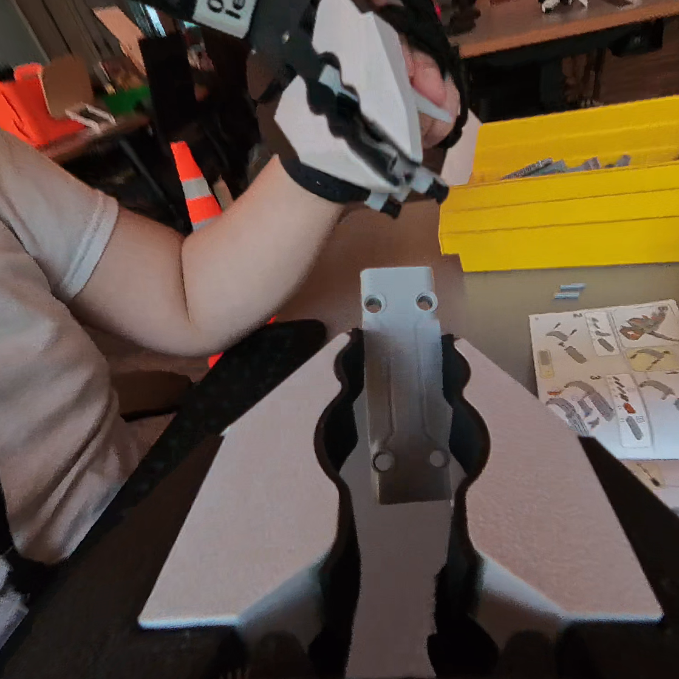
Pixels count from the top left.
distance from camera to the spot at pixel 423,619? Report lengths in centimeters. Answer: 24.7 cm
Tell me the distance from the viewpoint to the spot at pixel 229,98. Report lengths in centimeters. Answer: 336.5 cm
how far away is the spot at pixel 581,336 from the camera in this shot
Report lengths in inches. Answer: 15.3 in
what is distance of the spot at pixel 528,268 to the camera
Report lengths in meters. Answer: 0.506 m
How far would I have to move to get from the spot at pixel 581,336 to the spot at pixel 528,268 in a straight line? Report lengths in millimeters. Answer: 139 mm
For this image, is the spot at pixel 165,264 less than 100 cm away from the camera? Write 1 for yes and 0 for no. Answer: 1
